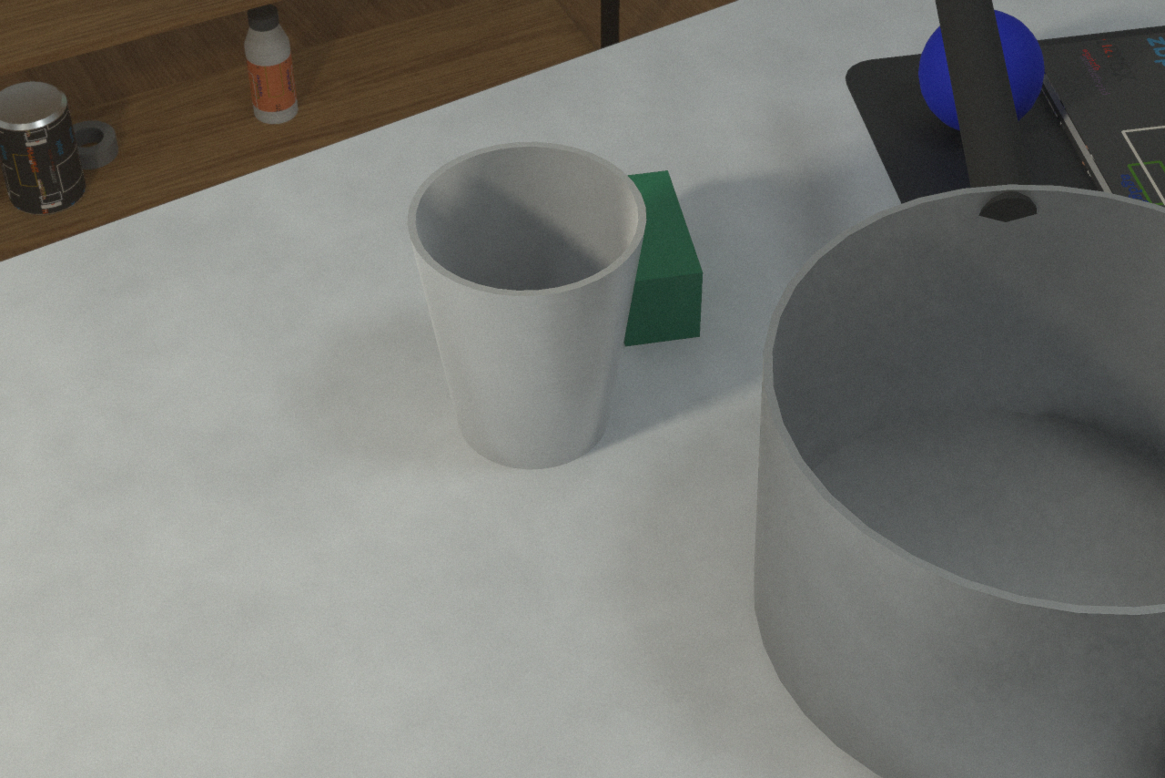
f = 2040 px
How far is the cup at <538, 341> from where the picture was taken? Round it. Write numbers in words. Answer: Seventy-four centimetres
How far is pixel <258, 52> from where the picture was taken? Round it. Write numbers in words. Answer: Two hundred one centimetres
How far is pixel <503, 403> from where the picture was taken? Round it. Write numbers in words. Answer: Seventy-seven centimetres
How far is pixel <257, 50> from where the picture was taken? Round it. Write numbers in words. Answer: Two hundred one centimetres
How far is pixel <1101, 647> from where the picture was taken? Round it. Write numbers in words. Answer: Sixty-one centimetres
